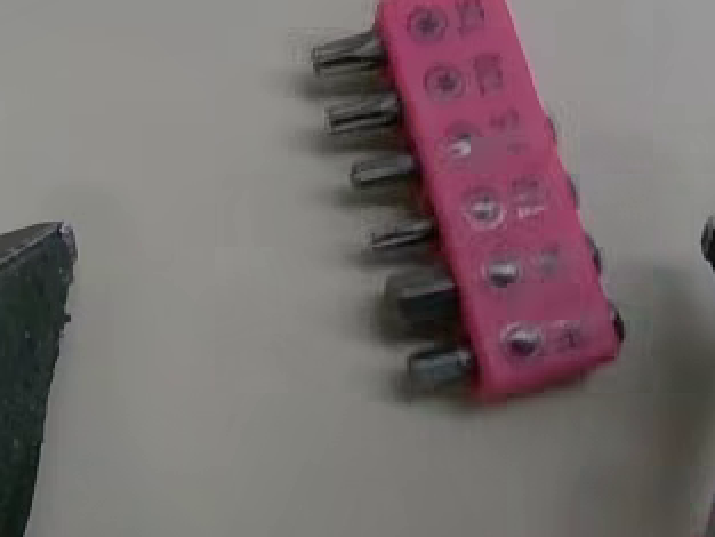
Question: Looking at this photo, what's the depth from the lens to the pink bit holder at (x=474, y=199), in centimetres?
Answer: The camera is separated from the pink bit holder at (x=474, y=199) by 10.5cm.

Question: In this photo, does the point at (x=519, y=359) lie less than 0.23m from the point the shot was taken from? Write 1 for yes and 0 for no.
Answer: 1

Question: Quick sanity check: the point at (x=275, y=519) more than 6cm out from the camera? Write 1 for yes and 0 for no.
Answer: 1

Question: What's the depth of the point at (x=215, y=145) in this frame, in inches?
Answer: The distance between the lens and the point at (x=215, y=145) is 4.5in.

